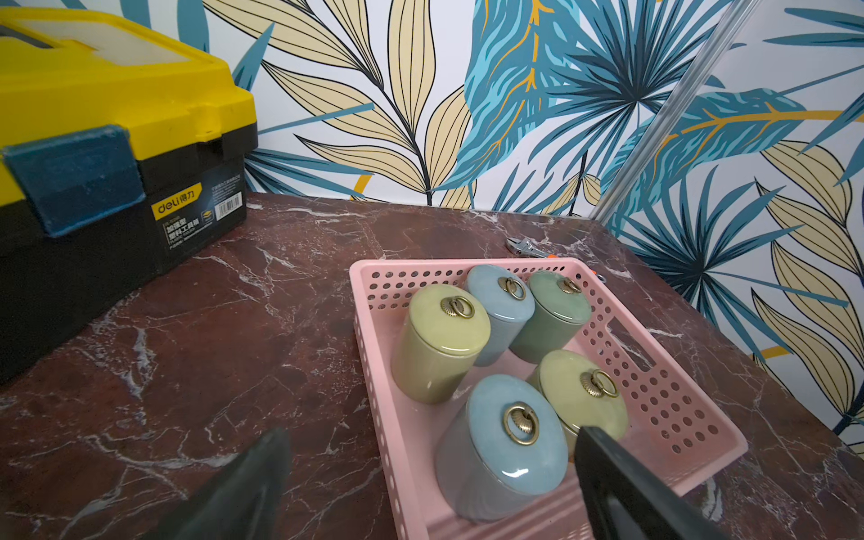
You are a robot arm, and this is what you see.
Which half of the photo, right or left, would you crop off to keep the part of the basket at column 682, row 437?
left
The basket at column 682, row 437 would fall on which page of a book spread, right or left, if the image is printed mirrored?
left
